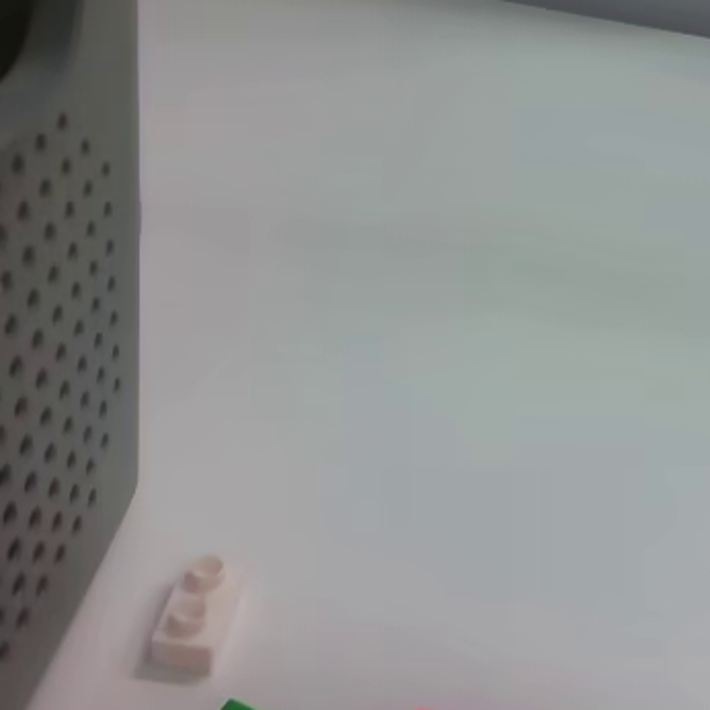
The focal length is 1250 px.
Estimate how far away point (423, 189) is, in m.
0.547
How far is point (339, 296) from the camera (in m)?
0.469
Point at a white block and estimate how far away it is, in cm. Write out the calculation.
Position in the image: (191, 630)
Opposite edges: (174, 668), (222, 561)
Size in the image = √((222 - 174)² + (668 - 561)²) = 117 px
True size ≈ 3.0 cm
Distance = focal length · true size / size in the image = 1250 · 3.0 / 117 = 32.1 cm
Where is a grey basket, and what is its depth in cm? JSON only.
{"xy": [1, 200], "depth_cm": 23.2}
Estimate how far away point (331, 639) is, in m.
0.331
